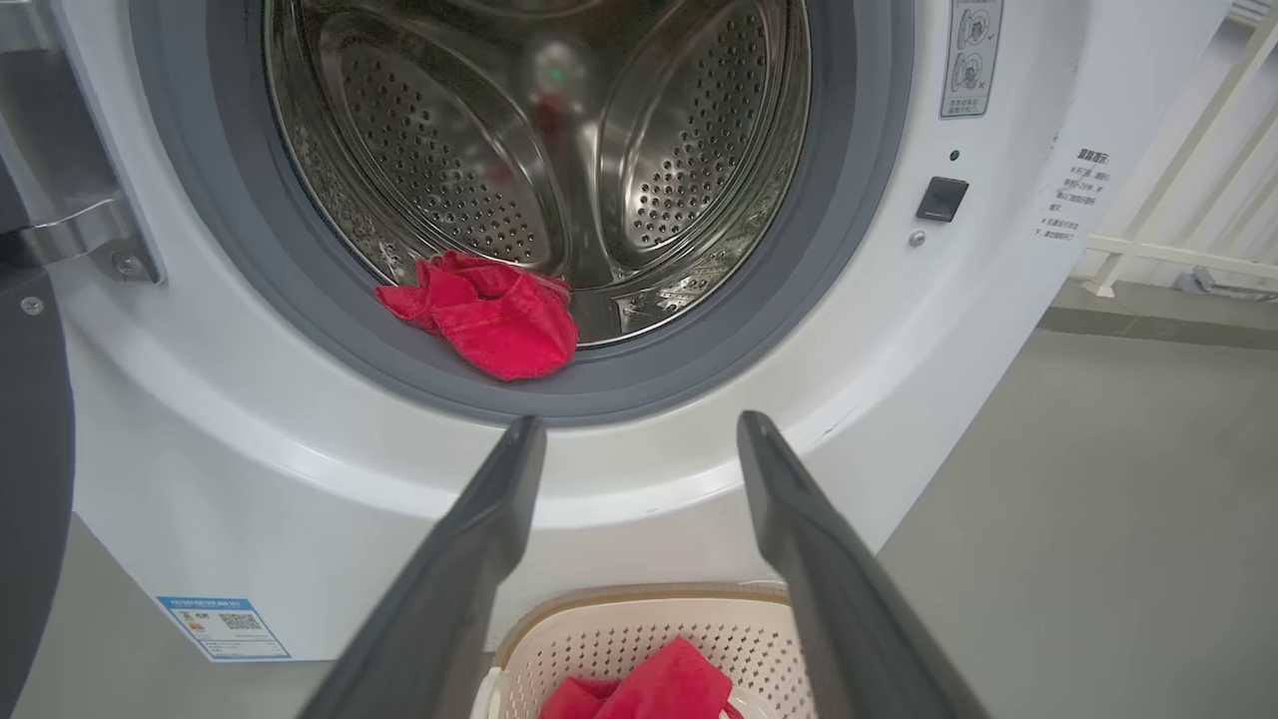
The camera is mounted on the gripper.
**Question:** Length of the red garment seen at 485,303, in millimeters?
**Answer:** 130

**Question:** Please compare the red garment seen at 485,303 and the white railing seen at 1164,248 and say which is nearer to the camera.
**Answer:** red garment

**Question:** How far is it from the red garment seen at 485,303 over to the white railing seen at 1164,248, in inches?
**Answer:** 76

